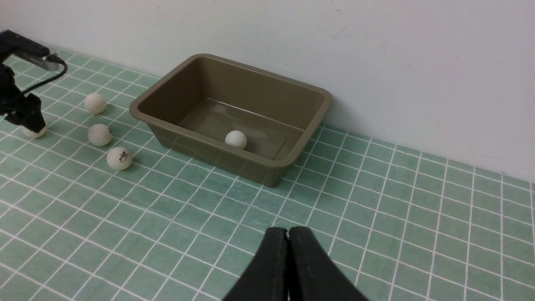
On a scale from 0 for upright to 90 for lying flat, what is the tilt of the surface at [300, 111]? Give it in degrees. 3 degrees
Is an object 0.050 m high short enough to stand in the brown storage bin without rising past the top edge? Yes
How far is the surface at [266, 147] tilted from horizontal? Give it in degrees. 0 degrees
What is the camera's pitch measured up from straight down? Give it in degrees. 46 degrees
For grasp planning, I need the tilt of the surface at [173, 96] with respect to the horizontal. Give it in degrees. 82 degrees
